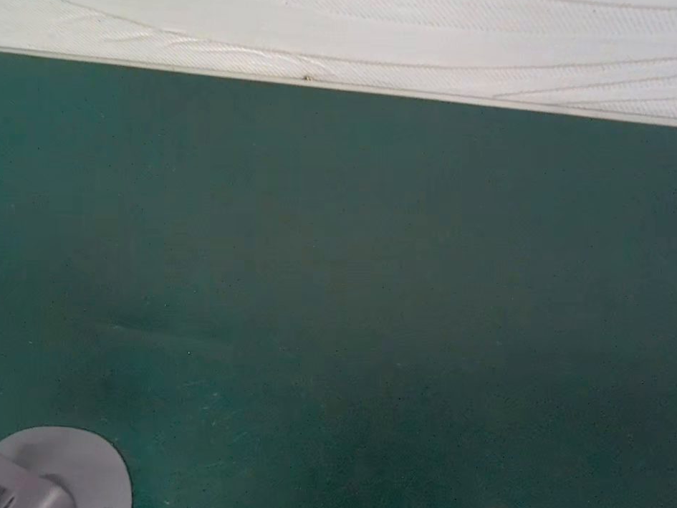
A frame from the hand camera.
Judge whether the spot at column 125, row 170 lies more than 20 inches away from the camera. No
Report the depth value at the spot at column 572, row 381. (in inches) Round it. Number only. 10
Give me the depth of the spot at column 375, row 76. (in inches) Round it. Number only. 13
